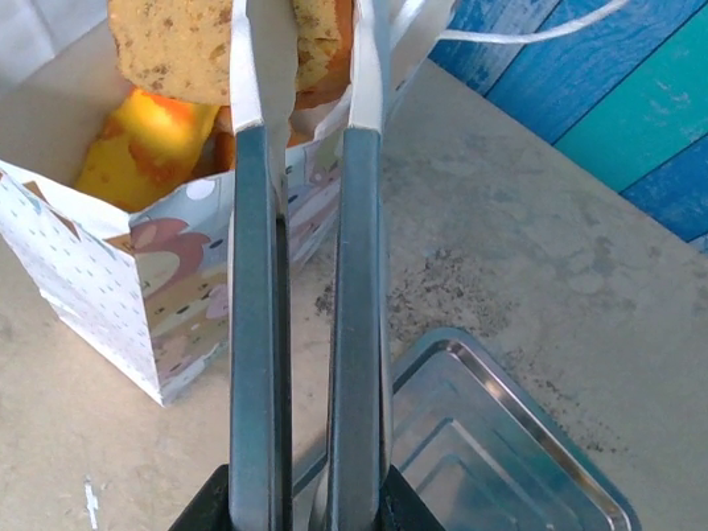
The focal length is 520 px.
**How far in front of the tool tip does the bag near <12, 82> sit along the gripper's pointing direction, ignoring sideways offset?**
about 6.4 inches

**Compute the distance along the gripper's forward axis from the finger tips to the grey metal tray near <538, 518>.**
about 9.4 inches

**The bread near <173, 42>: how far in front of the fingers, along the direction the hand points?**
about 5.2 inches

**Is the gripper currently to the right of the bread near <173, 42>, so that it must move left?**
yes

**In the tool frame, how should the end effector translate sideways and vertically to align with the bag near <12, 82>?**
4.8 inches to the left; 2.3 inches up

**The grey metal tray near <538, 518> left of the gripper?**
no

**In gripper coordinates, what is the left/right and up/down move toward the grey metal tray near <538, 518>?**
7.8 inches to the right; 11.1 inches down

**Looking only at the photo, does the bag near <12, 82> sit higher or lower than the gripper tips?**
higher

